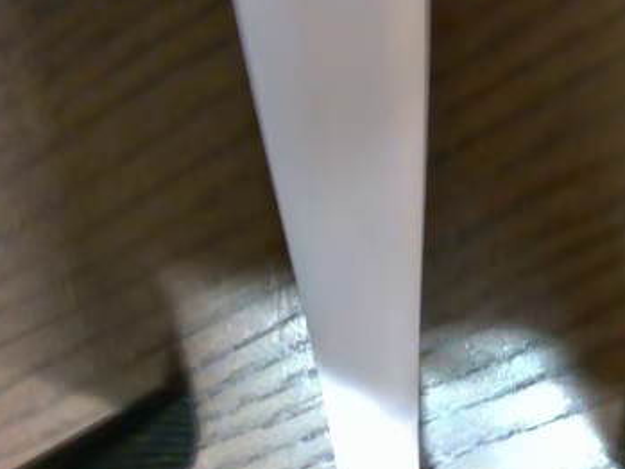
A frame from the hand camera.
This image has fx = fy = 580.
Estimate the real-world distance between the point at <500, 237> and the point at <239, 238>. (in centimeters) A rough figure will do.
4 centimeters
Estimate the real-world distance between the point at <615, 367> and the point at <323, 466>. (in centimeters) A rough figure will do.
5 centimeters
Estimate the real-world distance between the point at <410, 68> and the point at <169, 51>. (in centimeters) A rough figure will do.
3 centimeters
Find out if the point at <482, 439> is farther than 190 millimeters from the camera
nope
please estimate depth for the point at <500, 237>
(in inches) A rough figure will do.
3 inches
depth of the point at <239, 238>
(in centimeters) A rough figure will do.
9 centimeters
